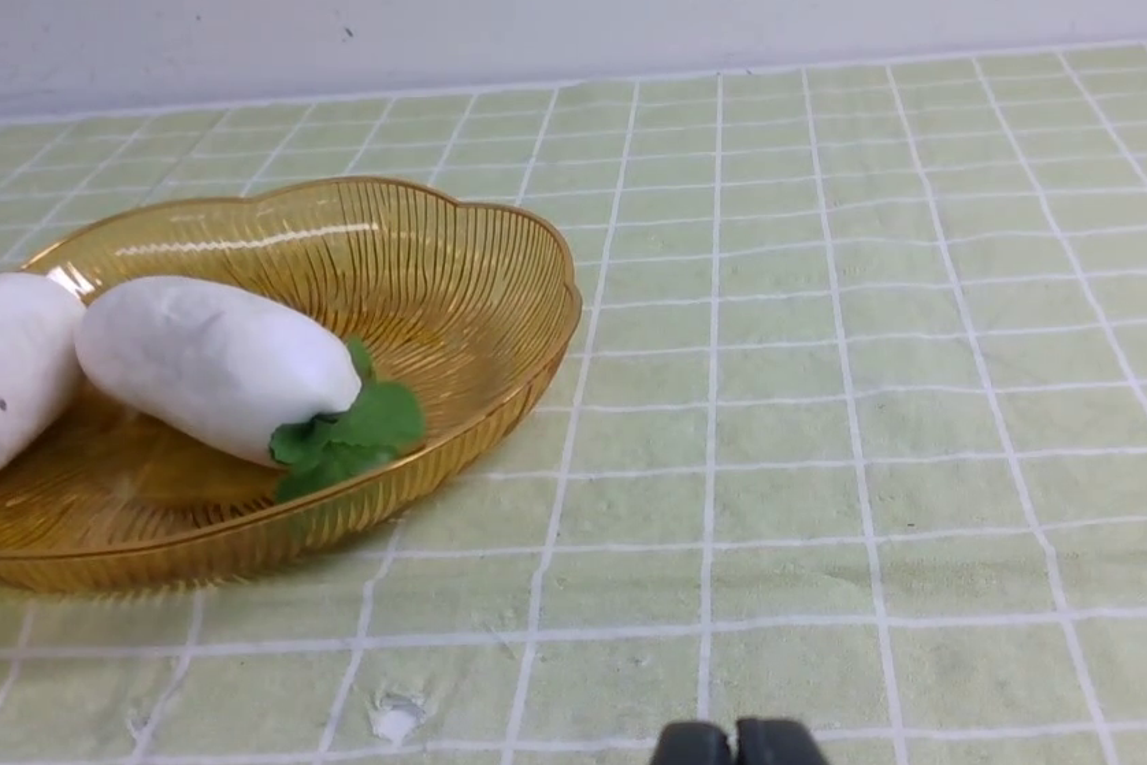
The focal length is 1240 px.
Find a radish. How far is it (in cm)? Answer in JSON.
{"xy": [201, 351], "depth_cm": 38.8}
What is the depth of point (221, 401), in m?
0.382
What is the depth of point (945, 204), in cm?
55.2
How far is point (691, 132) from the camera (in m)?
0.650
